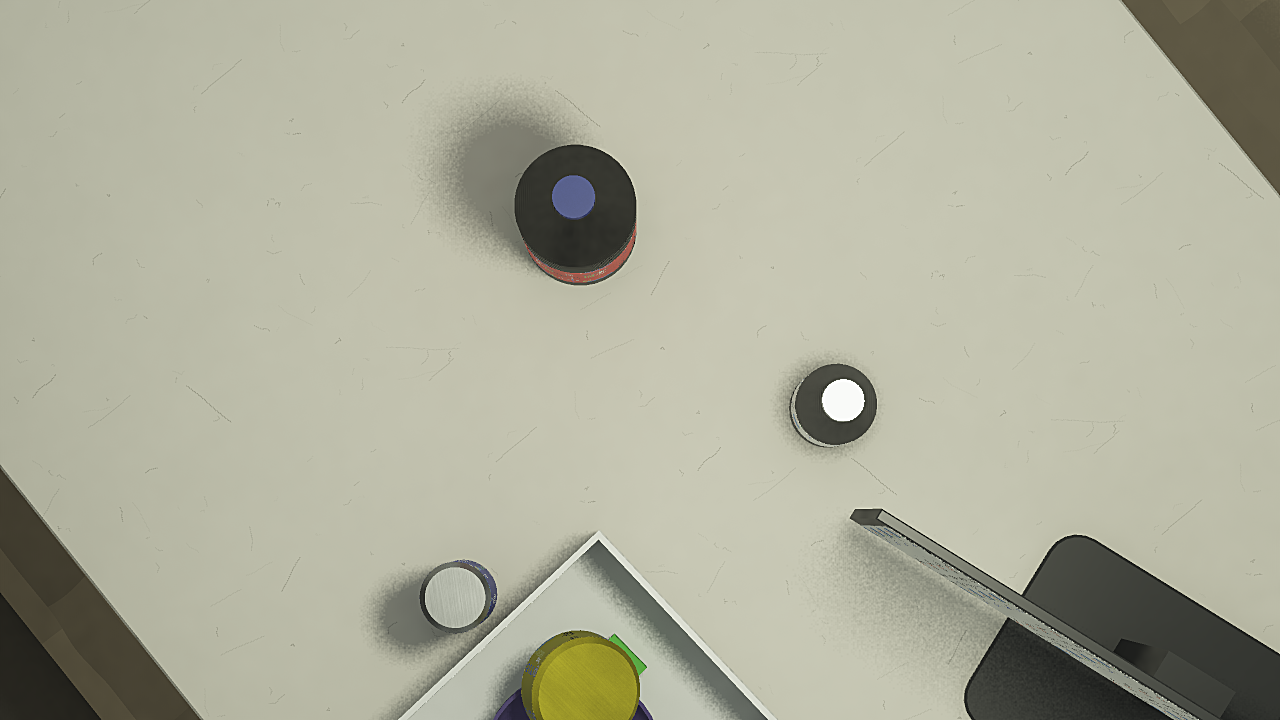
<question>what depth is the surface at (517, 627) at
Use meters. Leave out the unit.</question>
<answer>3.00</answer>
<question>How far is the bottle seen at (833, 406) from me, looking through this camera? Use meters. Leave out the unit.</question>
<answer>2.78</answer>
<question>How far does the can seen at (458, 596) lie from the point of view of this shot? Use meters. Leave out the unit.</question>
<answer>2.87</answer>
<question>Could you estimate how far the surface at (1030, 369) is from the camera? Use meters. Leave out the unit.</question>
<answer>3.01</answer>
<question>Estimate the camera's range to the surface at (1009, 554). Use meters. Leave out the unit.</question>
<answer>3.01</answer>
